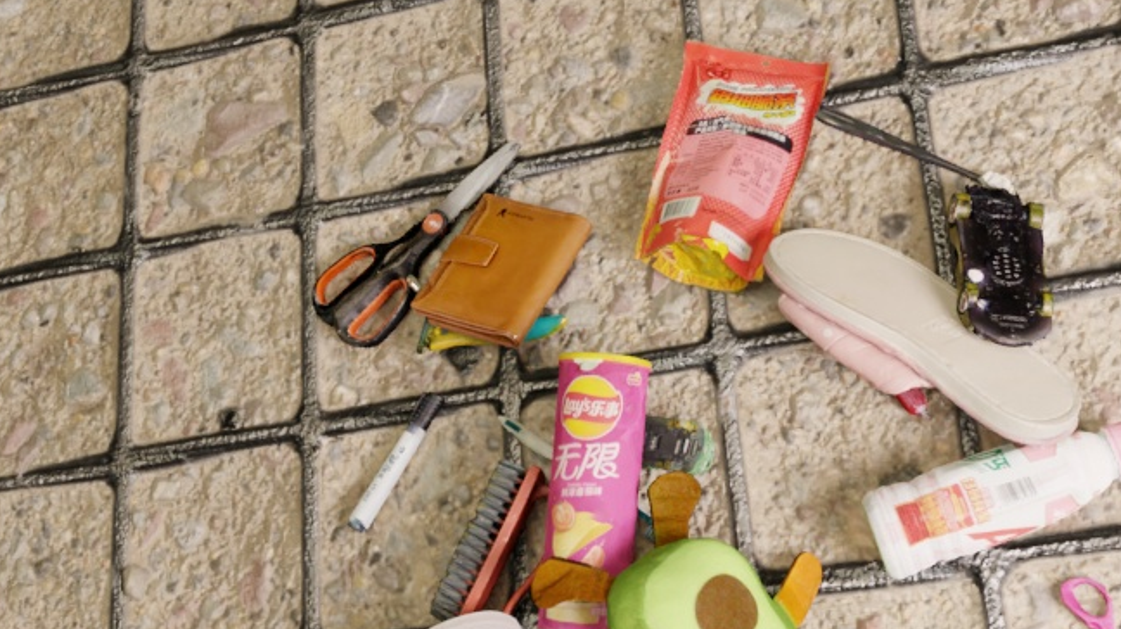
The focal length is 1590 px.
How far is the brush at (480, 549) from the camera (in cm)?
123.0
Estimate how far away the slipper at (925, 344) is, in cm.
117.1
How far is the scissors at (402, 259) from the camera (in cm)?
136.6
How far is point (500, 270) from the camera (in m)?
1.294
